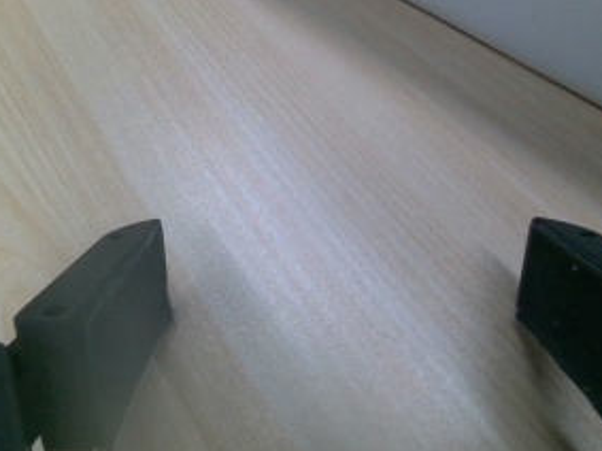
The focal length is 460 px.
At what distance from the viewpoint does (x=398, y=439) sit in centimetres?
9.1

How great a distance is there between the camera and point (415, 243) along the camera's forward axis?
11.1 centimetres

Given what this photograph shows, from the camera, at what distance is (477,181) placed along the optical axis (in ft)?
0.387

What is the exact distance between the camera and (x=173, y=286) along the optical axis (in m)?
0.108

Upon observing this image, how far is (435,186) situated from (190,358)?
0.237 ft

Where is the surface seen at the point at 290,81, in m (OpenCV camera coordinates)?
(-0.003, -0.043, 0.137)

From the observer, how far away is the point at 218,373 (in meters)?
0.099

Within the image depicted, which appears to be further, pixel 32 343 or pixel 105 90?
pixel 105 90

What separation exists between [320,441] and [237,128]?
82 millimetres

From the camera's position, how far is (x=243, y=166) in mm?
123

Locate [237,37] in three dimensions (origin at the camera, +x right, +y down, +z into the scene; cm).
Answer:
(-2.0, -6.0, 14.6)

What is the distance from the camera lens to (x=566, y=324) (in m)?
0.076

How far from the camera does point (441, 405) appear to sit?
0.308 feet

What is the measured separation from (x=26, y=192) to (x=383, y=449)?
0.108m

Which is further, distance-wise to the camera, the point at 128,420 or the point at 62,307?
the point at 128,420

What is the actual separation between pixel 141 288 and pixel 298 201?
5.0cm

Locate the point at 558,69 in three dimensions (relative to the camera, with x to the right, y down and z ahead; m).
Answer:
(0.072, -0.044, 0.128)

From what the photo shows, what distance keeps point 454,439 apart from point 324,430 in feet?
0.084

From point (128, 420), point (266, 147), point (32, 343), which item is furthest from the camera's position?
point (266, 147)

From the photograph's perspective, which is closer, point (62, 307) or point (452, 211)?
point (62, 307)

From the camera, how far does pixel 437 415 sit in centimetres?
9.3

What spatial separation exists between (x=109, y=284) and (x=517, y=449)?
0.267 feet

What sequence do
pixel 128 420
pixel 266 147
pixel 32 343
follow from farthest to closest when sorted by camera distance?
pixel 266 147, pixel 128 420, pixel 32 343
